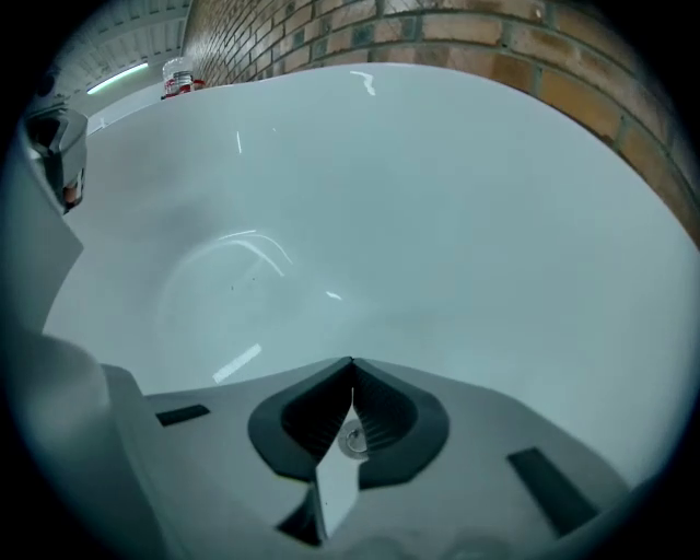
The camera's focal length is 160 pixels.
Depth-wise, of the spot at column 455, row 243 and the spot at column 396, row 216, the nearer is the spot at column 455, row 243.
Depth-wise, of the spot at column 305, row 233 and the spot at column 350, row 190, the nearer is the spot at column 350, row 190.
Depth-wise, of the spot at column 298, row 271 and the spot at column 446, row 143, the nearer is the spot at column 446, row 143.
Taking depth into account, the spot at column 396, row 216 and the spot at column 350, row 190 are ninety-two millimetres apart.
The spot at column 454, row 246 has a depth from the camera of one hundred eighty-seven millimetres.
